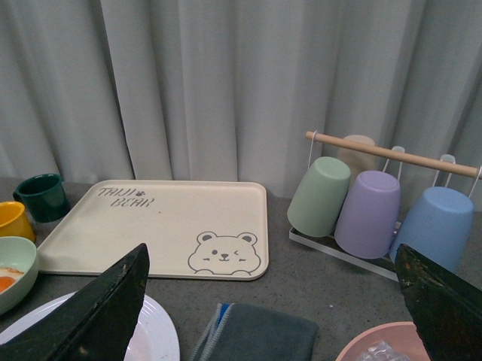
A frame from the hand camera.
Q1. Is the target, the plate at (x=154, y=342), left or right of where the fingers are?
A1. left

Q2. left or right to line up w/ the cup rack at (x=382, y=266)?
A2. right

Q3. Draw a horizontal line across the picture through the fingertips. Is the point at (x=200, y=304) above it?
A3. no

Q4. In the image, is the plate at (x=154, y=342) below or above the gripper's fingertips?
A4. below

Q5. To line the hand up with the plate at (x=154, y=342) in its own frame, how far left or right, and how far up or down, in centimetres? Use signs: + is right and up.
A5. [-10.7, -25.8]

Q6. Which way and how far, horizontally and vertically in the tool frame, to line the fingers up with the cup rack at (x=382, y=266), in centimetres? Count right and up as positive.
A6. [20.4, -26.4]

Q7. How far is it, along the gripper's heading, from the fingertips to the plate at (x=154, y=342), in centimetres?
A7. 12.7

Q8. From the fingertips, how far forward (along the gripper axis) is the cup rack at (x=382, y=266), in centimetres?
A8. 25.3

